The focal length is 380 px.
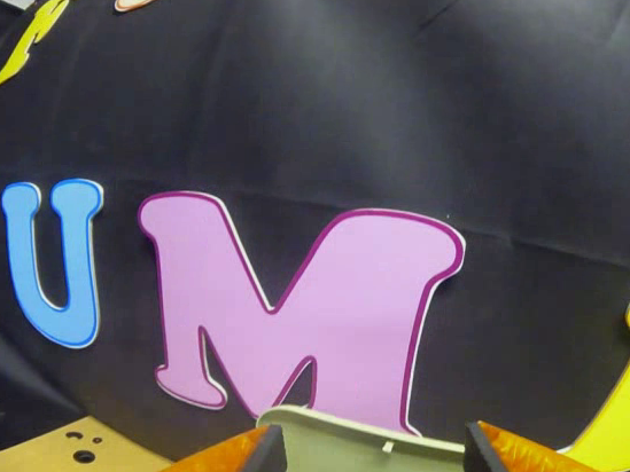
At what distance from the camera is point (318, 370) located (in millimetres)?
339

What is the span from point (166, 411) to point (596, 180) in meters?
0.621

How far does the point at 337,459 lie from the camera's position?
19.3cm

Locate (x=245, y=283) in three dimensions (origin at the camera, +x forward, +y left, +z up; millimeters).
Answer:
(357, 70, -52)

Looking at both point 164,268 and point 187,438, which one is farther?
point 187,438

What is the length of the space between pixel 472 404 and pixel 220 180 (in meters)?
0.352

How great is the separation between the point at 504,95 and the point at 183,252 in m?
0.355

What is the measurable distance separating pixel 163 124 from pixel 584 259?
0.452 meters

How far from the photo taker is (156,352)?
42.7cm

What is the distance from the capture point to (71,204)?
1.447 feet

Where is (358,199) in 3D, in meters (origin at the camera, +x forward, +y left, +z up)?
(0.311, -0.036, 0.035)

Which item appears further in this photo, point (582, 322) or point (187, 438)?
point (187, 438)

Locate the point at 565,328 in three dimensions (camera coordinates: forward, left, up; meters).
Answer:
(0.255, -0.214, -0.087)

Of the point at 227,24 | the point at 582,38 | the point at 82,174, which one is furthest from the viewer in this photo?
the point at 82,174

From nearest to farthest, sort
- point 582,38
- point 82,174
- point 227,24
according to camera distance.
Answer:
point 582,38, point 227,24, point 82,174

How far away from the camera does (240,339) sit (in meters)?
0.368

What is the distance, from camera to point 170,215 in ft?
1.252

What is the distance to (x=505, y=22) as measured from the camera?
249mm

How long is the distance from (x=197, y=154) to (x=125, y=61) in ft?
0.768

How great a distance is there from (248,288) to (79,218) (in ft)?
0.964

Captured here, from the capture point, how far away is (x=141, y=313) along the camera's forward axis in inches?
16.69

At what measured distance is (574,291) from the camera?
25.0cm

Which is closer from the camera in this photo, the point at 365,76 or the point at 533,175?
the point at 533,175
